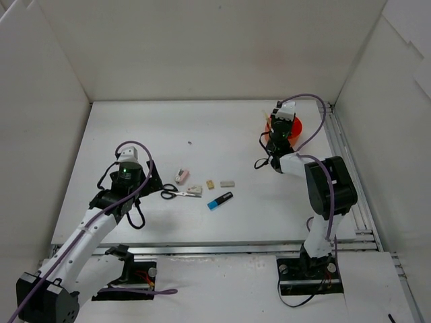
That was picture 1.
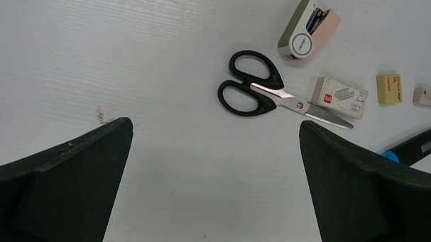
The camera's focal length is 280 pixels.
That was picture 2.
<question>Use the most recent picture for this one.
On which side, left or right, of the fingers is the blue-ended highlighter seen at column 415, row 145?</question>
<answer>right</answer>
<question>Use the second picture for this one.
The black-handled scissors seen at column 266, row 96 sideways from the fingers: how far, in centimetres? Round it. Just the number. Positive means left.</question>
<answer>-5</answer>
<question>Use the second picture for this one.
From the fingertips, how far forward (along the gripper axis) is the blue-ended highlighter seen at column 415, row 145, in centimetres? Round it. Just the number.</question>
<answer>7</answer>
